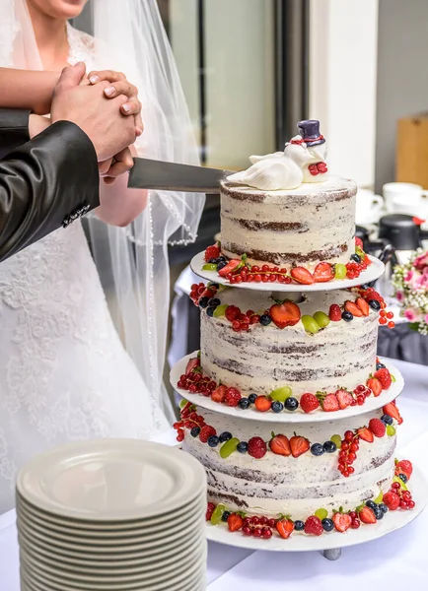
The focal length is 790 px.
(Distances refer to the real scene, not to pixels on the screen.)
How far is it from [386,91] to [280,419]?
19.2 feet

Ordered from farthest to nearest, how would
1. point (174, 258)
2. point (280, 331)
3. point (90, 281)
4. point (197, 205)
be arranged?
point (174, 258) → point (197, 205) → point (90, 281) → point (280, 331)

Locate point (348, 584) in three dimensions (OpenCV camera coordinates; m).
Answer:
(0.21, 0.44, 1.21)

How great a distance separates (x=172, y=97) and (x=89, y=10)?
0.34 metres

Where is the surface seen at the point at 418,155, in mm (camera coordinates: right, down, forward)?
(1433, -984, 5539)

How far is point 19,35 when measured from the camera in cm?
192

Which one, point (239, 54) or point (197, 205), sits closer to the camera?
point (197, 205)

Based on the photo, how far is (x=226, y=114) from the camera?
5215 millimetres

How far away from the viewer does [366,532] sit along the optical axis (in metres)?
1.29

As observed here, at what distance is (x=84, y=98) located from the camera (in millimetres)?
1491

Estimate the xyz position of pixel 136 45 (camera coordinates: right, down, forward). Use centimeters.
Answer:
(-22, -71, 226)

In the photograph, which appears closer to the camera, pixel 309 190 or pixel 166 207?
pixel 309 190

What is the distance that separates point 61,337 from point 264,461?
0.93 meters

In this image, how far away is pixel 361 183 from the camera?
573 centimetres

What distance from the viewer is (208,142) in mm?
5102

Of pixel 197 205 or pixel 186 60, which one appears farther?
pixel 186 60

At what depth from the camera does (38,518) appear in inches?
32.8

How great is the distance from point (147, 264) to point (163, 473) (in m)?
1.52

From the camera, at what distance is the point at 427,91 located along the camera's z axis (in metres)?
6.53

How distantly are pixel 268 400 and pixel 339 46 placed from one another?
4481 millimetres

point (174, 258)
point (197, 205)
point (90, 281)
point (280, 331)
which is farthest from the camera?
point (174, 258)

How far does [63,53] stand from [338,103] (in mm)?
3595

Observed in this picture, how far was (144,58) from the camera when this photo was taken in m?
2.27
